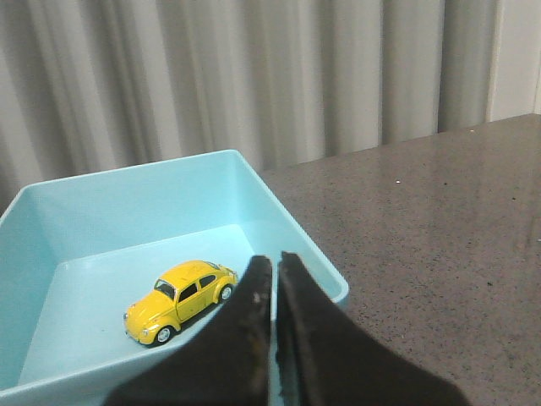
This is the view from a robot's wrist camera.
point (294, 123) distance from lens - 74cm
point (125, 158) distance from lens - 68cm
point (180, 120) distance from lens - 68cm
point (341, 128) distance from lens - 77cm
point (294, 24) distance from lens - 68cm
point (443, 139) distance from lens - 79cm
